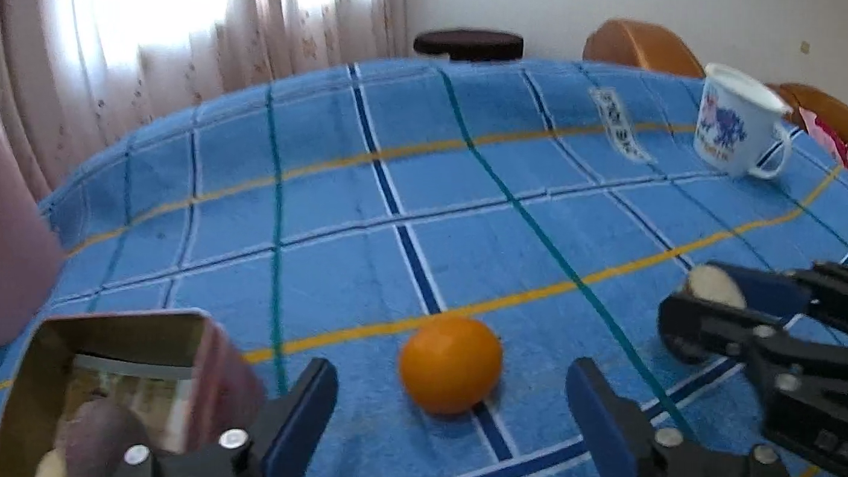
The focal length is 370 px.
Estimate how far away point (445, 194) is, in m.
0.244
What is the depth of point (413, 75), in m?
0.287
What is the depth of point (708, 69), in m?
0.261
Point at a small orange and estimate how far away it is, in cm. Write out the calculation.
Position in the image: (449, 365)
Edges: (414, 401), (488, 327)
Span in pixels = sqrt((488 - 414)^2 + (401 - 327)^2) = 105 px
Physical span: about 3.9 cm
Depth = focal length * physical span / span in pixels = 370 * 3.9 / 105 = 13.7 cm
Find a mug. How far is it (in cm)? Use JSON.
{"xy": [737, 128], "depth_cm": 25.5}
